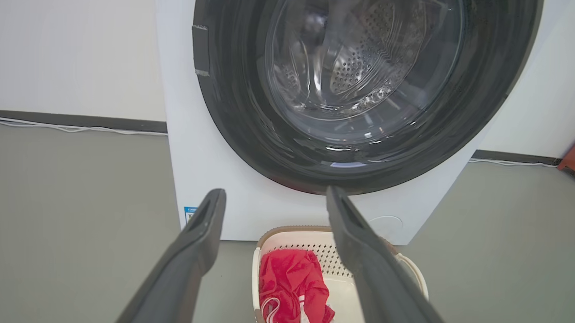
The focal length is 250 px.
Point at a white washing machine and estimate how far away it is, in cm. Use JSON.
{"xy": [341, 79], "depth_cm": 44.6}
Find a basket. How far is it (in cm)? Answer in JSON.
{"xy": [311, 238], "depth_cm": 55.6}
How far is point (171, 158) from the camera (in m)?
0.471
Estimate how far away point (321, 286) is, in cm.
49.3
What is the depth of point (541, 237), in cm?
80.5
